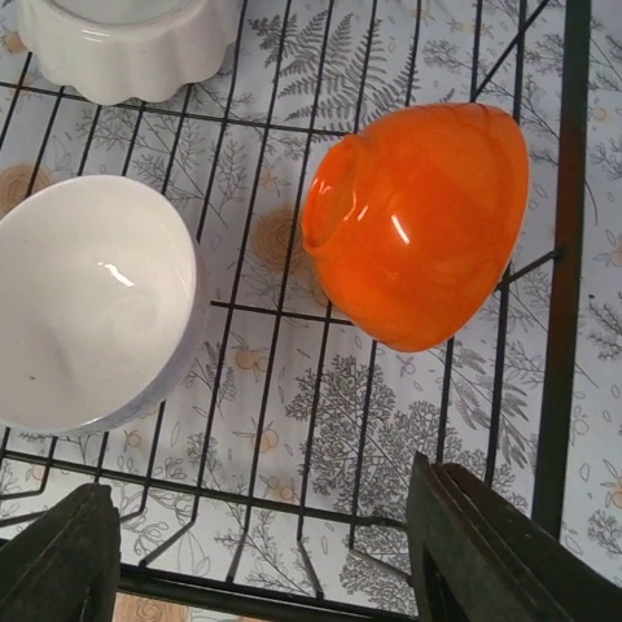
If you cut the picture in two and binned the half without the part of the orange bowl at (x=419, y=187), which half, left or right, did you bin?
left
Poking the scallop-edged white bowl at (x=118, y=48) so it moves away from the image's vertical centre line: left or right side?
right
